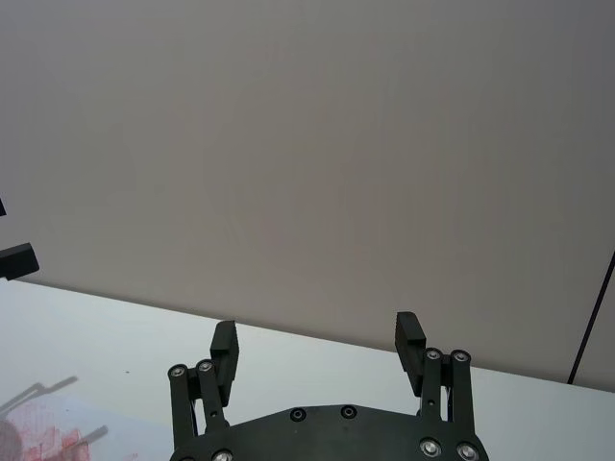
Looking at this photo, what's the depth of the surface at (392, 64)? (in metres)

Around 0.313m.

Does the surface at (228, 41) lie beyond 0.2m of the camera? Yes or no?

Yes

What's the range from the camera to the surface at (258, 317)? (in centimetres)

About 48.6cm from the camera.

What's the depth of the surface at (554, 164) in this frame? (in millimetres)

The depth is 309mm.

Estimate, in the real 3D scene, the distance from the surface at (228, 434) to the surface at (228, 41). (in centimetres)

Straight line: 33.9cm.

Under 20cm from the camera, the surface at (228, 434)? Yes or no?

Yes

